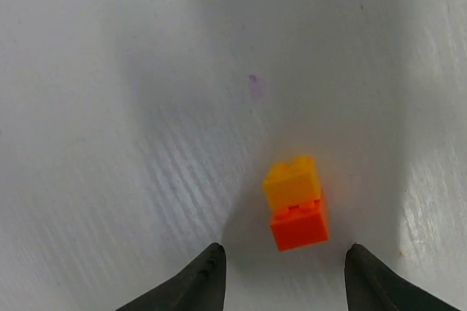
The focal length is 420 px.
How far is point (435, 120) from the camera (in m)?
0.13
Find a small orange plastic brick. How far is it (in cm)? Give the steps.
Position in the image: (300, 225)
Edges: (295, 206), (307, 244)
Size in pixels = sqrt((307 - 295)^2 + (244 - 206)^2) = 40 px
Actual size ≈ 1.2 cm
Distance = focal length * actual size / size in pixels = 420 * 1.2 / 40 = 12.6 cm
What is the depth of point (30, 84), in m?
0.14
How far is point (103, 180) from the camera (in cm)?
14.9
